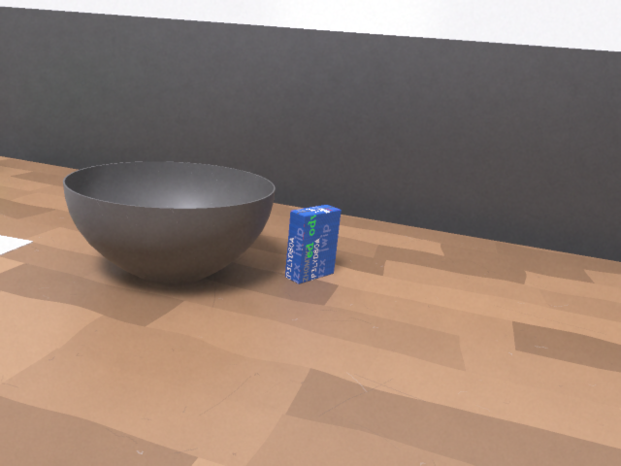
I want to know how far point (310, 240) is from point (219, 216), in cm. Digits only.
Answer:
10.2
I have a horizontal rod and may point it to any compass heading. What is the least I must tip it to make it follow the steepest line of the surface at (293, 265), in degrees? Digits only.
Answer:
90
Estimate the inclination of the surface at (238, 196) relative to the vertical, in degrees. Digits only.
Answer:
19
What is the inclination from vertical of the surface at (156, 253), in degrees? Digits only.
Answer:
29
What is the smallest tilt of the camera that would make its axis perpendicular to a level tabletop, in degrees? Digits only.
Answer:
72
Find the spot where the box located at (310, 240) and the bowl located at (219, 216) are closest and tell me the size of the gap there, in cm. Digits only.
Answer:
1.7
